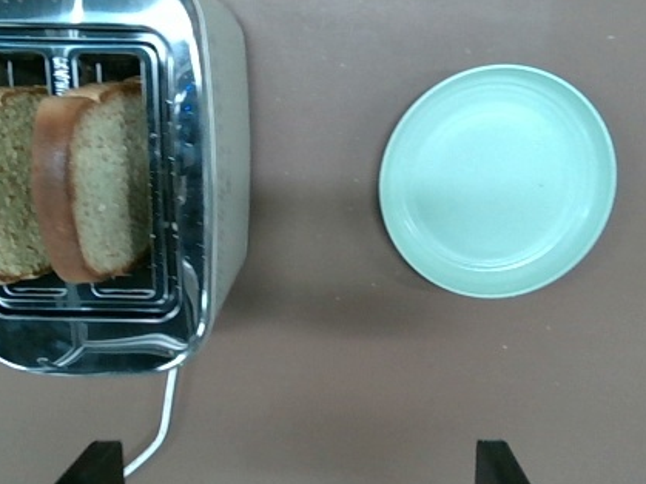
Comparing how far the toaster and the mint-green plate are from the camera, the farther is the mint-green plate.
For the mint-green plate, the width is 199 millimeters.
